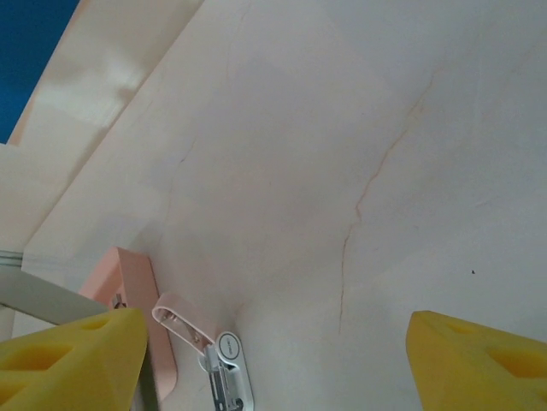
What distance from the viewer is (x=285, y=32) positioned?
13.46 inches

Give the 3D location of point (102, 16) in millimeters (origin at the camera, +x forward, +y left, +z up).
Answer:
(503, 256, 286)

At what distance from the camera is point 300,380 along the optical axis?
23.5 cm

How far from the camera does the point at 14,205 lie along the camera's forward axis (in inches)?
30.12

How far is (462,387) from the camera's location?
0.068 m

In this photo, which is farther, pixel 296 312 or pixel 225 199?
pixel 225 199

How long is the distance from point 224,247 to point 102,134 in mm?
492

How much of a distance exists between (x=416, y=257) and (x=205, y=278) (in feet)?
0.672

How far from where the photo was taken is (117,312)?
3.36 inches

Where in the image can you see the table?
[385, 128]

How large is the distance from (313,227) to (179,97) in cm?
31.0

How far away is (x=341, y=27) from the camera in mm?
291

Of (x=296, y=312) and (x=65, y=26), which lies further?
(x=65, y=26)

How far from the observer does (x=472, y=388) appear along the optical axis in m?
0.065

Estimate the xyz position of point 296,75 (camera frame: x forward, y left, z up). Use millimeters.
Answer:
(315, -23, 122)

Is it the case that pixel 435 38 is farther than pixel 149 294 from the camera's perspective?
No

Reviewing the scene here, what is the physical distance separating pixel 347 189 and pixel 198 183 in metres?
0.194

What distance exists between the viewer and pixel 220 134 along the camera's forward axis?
37.8 cm
